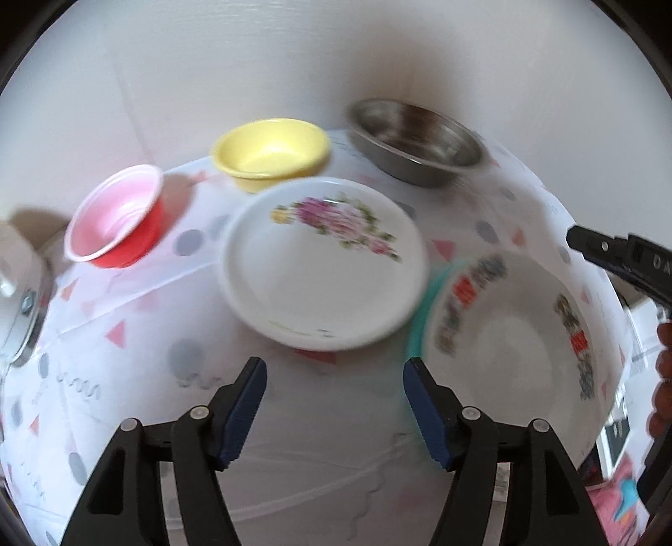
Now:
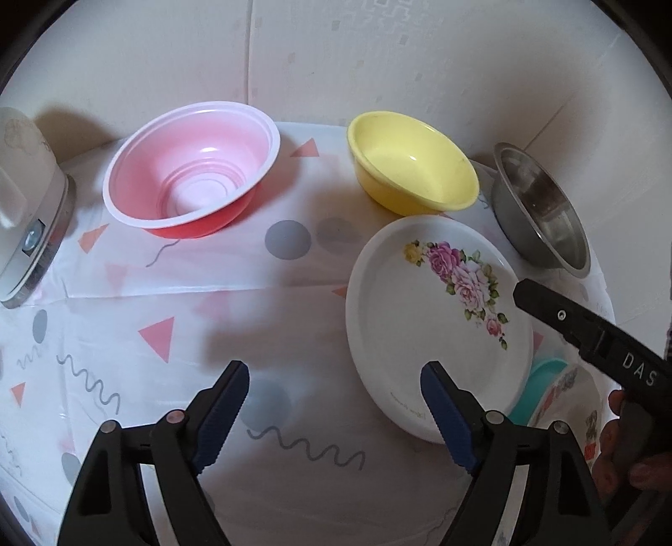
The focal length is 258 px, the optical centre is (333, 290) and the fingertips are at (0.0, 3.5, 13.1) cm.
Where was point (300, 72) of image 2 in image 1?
[177, 124]
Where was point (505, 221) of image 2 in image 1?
[384, 163]
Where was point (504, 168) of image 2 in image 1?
[360, 123]
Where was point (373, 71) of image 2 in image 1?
[226, 100]
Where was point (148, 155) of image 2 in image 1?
[91, 221]
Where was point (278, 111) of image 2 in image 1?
[176, 158]
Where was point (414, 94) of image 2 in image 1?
[271, 99]
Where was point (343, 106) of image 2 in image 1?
[218, 136]
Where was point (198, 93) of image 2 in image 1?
[113, 167]
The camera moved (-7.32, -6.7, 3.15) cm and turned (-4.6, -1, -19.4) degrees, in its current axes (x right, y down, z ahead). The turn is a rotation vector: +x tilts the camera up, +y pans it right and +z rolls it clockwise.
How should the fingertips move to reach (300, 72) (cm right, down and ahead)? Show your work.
Same point in image 1: (177, 124)
Lens distortion: too large to triangulate
Depth by eye ≈ 17.4 cm
Right of the camera ≈ -3.1 cm
Down from the camera ≈ -20.3 cm
Offset = (right, down, depth) - fingertips = (-3.1, -20.3, 17.4) - (0.0, 3.5, 13.1) = (-3.1, -23.8, 4.3) cm
Between the fingers? no
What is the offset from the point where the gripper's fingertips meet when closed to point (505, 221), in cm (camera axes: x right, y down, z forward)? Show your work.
Same point in image 1: (384, 163)
Lens distortion: too large to triangulate
Depth by eye ≈ 20.9 cm
Right of the camera ≈ 17.1 cm
Down from the camera ≈ -7.0 cm
Offset = (right, down, depth) - fingertips = (17.1, -7.0, 20.9) - (0.0, 3.5, 13.1) = (17.1, -10.5, 7.8) cm
Between the fingers? no
